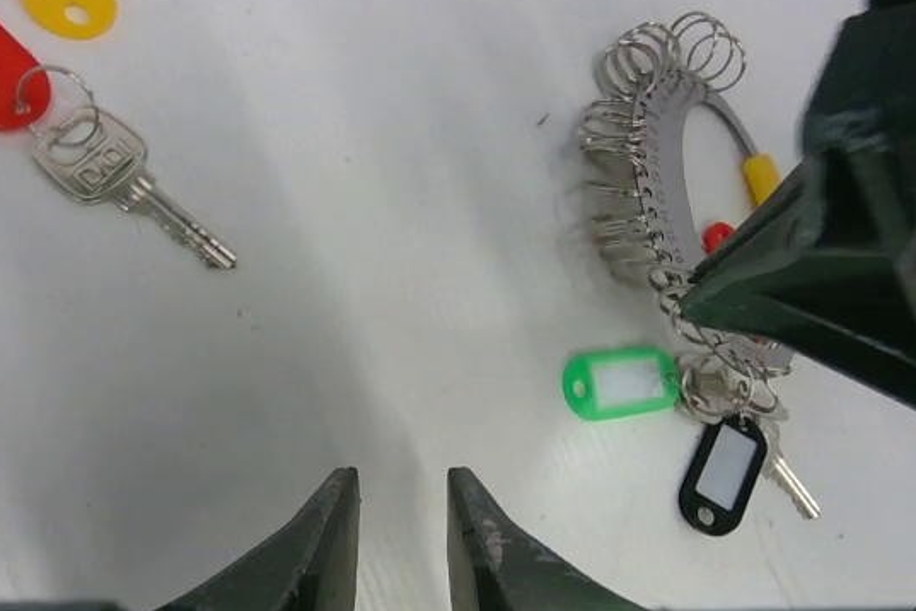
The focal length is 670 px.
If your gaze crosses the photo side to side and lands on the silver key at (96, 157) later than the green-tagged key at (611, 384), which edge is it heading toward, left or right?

left

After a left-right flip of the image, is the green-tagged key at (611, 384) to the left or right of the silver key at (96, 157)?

left

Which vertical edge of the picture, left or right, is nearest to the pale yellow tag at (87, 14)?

left

